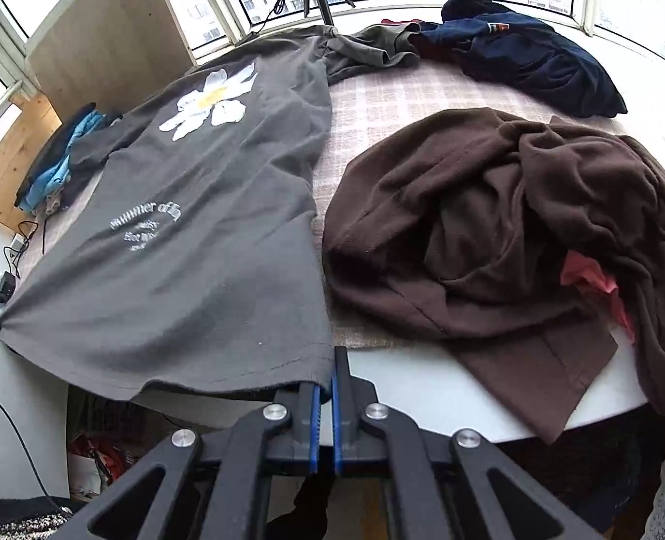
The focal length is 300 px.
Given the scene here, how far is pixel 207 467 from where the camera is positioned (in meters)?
0.059

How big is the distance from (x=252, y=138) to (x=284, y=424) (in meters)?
0.221

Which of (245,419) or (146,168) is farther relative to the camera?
(146,168)

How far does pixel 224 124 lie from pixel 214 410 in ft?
0.846

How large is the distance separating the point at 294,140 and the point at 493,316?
0.195 m

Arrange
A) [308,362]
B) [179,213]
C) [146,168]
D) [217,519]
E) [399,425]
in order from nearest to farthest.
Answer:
[217,519]
[399,425]
[308,362]
[179,213]
[146,168]

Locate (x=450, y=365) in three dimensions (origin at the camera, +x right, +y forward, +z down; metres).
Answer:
(0.068, 0.154, 0.054)

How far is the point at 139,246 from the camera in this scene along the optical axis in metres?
0.201

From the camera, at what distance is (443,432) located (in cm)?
14.2

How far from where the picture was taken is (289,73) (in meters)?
0.277

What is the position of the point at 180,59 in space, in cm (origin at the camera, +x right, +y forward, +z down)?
(-31.1, 43.9, -44.0)

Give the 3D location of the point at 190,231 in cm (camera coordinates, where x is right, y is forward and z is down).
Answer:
(-10.3, 19.8, -2.9)

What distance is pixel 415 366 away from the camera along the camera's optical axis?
0.159 metres

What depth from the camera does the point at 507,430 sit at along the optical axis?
132 mm

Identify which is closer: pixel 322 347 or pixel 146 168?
pixel 322 347

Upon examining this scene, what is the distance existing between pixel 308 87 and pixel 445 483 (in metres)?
0.318

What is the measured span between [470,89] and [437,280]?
215 mm

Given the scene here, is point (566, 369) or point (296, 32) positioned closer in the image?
point (566, 369)

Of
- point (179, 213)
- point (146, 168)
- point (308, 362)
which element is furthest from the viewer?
point (146, 168)

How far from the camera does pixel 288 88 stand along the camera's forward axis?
0.262 metres

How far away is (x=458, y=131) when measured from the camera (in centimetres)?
13.9

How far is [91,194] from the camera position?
11.31 inches

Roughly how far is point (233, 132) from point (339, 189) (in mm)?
156
